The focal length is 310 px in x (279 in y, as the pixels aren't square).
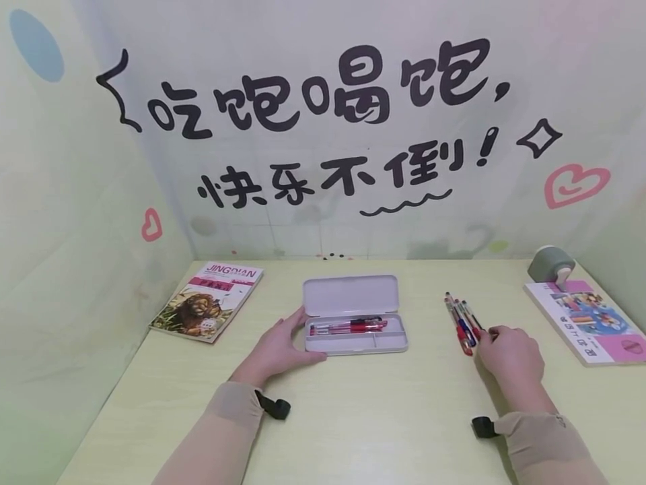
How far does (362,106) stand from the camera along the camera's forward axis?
536 mm

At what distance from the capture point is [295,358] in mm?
563

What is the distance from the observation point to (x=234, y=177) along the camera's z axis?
2.160 ft

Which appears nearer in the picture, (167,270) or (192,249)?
(167,270)

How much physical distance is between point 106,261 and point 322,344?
41.7 centimetres

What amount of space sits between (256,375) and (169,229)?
0.43 m

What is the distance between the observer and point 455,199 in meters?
0.67

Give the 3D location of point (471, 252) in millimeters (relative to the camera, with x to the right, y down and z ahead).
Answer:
(364, 27, 769)

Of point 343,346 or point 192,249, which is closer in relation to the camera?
point 343,346

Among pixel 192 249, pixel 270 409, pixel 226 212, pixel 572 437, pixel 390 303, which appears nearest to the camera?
pixel 572 437

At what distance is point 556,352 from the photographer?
573 millimetres

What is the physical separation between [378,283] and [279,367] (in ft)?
0.87

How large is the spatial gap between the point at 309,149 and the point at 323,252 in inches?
12.17

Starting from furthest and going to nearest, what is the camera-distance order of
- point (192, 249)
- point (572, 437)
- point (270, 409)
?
point (192, 249) > point (270, 409) > point (572, 437)

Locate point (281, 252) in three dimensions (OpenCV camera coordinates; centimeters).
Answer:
(-11.1, 2.9, 82.8)

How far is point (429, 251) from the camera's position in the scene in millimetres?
783

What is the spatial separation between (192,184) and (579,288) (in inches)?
34.00

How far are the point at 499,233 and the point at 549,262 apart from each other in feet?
0.38

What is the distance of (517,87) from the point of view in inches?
20.33

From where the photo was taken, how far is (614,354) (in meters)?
0.54

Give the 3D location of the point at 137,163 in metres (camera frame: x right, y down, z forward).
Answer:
(-0.367, -0.174, 0.616)

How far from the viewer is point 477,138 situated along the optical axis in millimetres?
582

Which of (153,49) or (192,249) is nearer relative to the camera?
(153,49)
